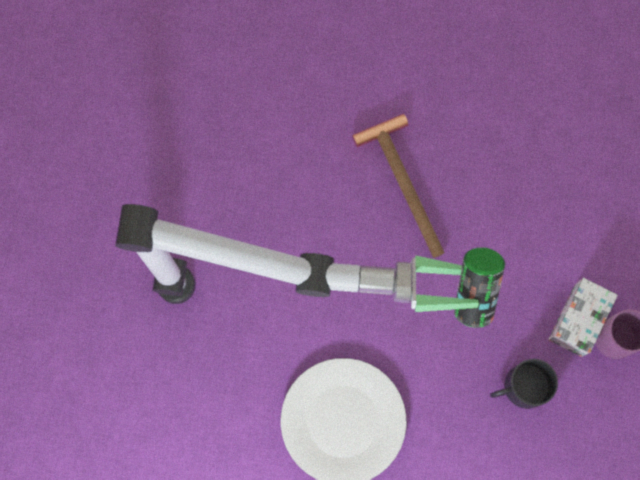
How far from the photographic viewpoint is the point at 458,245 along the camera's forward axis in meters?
2.114

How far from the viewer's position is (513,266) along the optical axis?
6.902ft

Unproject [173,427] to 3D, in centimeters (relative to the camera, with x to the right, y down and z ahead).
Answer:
(-27.5, 35.1, 204.1)

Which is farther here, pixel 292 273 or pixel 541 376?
pixel 541 376

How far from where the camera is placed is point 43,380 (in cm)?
206.2

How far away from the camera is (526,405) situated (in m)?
1.985

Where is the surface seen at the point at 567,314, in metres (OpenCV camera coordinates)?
(0.456, 0.137, 2.007)

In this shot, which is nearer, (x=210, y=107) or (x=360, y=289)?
(x=360, y=289)

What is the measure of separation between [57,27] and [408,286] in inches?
38.59

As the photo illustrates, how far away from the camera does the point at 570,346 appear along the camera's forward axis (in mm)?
2029

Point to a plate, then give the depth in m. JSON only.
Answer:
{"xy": [343, 421], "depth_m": 2.037}

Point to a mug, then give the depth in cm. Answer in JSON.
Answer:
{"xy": [529, 384], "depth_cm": 205.0}

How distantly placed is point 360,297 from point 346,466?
12.58 inches

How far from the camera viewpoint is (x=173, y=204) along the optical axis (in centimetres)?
213.6

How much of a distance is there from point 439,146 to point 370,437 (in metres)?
0.586

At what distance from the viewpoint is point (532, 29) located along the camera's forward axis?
7.253ft

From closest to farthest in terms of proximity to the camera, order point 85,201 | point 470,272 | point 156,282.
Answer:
point 470,272 → point 156,282 → point 85,201

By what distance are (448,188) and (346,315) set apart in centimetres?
32.2

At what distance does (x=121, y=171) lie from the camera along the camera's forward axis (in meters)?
2.151
